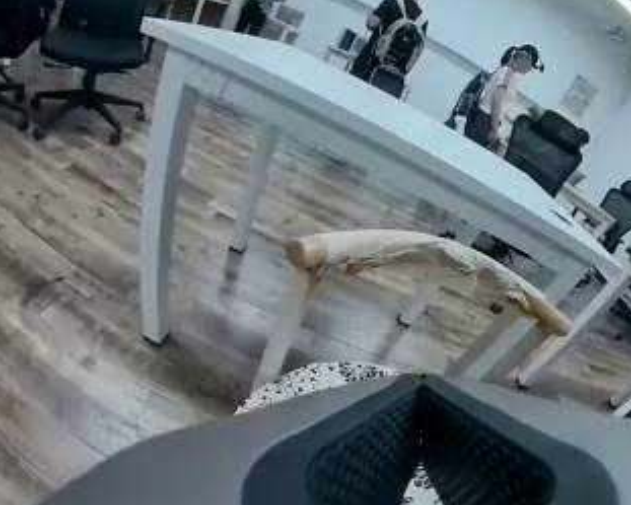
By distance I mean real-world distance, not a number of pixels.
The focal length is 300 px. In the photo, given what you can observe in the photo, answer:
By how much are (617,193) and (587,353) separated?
1.941m

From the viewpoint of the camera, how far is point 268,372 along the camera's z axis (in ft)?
1.358

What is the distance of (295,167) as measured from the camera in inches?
80.27

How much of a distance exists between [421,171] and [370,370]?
32.1 centimetres

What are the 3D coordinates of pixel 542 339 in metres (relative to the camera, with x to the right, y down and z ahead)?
(0.318, 0.138, 0.359)

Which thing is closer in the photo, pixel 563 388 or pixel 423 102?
pixel 563 388

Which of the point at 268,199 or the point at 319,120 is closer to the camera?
the point at 319,120

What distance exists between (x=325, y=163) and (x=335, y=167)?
0.083 m

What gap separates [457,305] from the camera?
1454 millimetres

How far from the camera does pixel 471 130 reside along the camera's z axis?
2290 mm

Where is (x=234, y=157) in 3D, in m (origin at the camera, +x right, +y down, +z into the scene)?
(-0.502, -0.558, 1.857)

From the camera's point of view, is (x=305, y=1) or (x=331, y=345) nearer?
(x=331, y=345)

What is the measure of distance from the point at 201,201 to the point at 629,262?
1774mm

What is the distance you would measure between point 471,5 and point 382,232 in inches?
185.93

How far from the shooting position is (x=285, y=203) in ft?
5.432

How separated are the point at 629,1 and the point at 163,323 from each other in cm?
440.3

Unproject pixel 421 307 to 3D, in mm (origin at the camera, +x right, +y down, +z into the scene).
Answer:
(415, 230, 1188)

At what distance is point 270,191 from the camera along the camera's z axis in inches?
67.15

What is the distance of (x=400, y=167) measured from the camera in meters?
0.418

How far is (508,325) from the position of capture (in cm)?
53.2

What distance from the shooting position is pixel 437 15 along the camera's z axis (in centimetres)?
328.8

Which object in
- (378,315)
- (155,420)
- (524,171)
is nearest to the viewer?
(155,420)

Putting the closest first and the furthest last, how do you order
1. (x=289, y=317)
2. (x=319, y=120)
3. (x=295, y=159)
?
1. (x=289, y=317)
2. (x=319, y=120)
3. (x=295, y=159)
